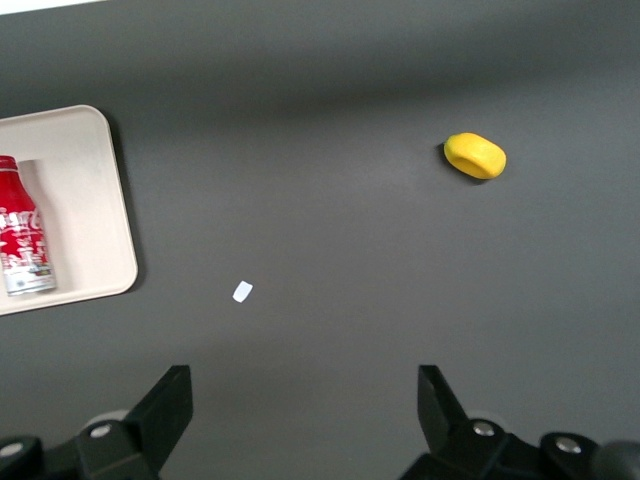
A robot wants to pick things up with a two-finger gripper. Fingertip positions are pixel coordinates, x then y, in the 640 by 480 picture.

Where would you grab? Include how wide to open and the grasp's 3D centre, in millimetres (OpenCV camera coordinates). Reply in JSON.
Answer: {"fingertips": [[459, 130], [486, 185]], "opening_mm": 86, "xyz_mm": [209, -116, 541]}

